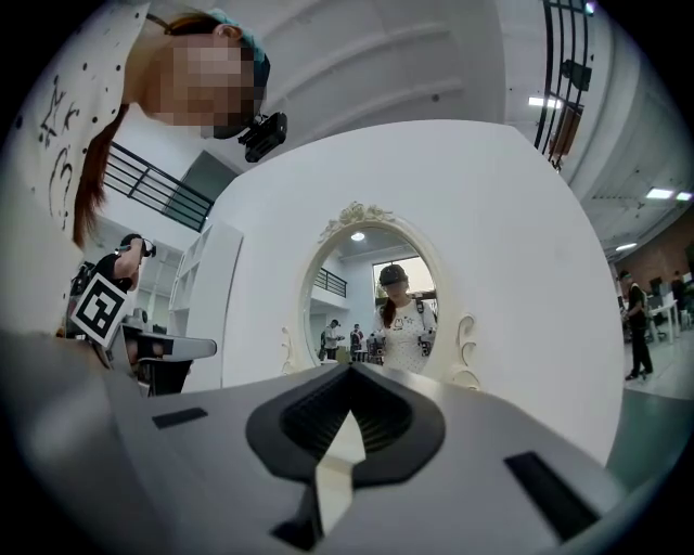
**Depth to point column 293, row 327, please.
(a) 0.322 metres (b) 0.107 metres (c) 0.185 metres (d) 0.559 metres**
d

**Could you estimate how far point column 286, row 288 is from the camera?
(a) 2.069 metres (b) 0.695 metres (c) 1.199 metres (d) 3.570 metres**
b

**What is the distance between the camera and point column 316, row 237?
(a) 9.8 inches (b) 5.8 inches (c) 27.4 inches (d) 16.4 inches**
c

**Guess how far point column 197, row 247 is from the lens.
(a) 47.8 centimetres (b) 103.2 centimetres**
b

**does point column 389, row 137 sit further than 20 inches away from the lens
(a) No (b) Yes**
b

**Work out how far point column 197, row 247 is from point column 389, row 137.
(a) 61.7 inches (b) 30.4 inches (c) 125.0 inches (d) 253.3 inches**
a

